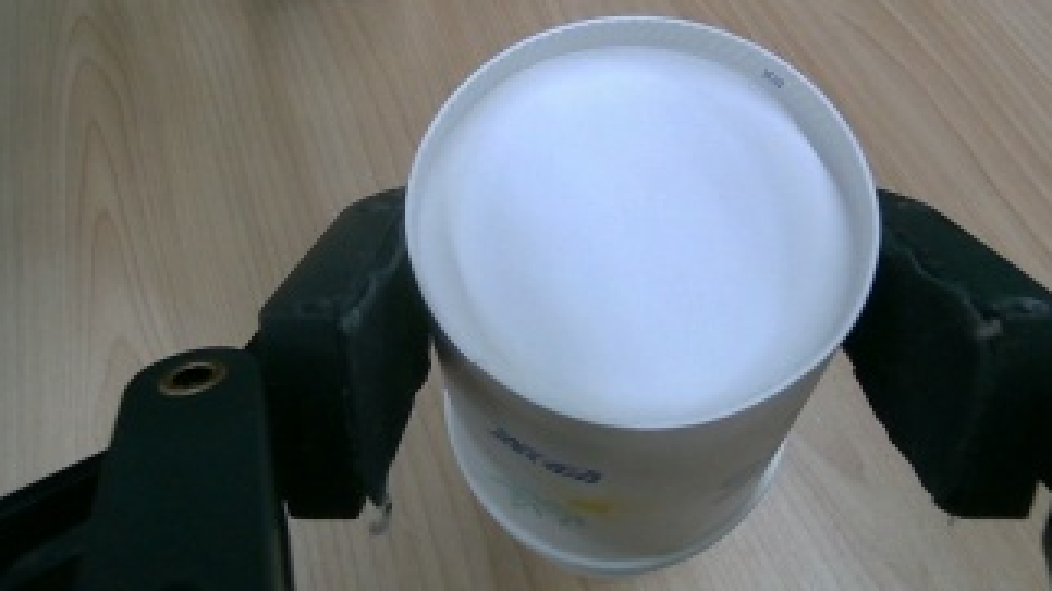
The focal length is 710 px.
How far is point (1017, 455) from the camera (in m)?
0.070
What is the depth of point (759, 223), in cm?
8.4
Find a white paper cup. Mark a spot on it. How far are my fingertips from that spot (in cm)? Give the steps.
Where the fingertips would meet: pixel (629, 240), depth ≈ 11.2 cm
White paper cup: pixel (645, 204), depth ≈ 8.6 cm
Ahead = object depth − fingertip depth = 8.6 − 11.2 = -2.6 cm
Right of the fingertips ≈ 0.0 cm
Down from the fingertips ≈ -0.6 cm
Distance = √(ahead² + right² + down²) = √((-2.6)² + 0.0² + (-0.6)²) = 2.7 cm
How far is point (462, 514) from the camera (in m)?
0.230
